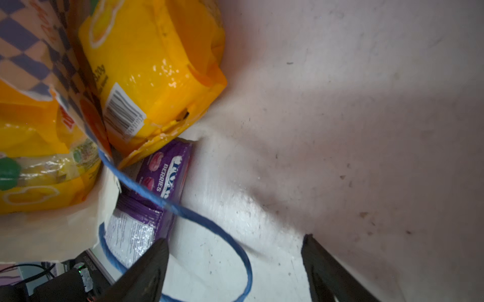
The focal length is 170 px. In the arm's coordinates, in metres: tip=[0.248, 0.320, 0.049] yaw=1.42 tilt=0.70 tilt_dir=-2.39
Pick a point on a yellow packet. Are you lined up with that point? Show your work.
Yellow packet: pixel (152, 44)
Going straight down, the gripper lands at: (256, 222)
Offset right in the picture: about -0.022 m
Offset up in the picture: about 0.096 m
Picture right, in the arm's axes = (cos(yaw), sin(yaw)) = (cos(1.42), sin(1.42)) = (0.150, 0.989)
Picture up, in the arm's axes = (-sin(yaw), cos(yaw)) = (-0.989, 0.150)
Move = offset right * picture right + offset up * picture up = -0.022 * (0.150, 0.989) + 0.096 * (-0.989, 0.150) = (-0.098, -0.007) m
Target = tip + move = (0.248, 0.320) + (-0.098, -0.007) = (0.150, 0.313) m
Distance to move = sqrt((-0.098)^2 + (-0.007)^2) = 0.098 m
Lined up (within 0.02 m)? 0.098 >= 0.02, so no
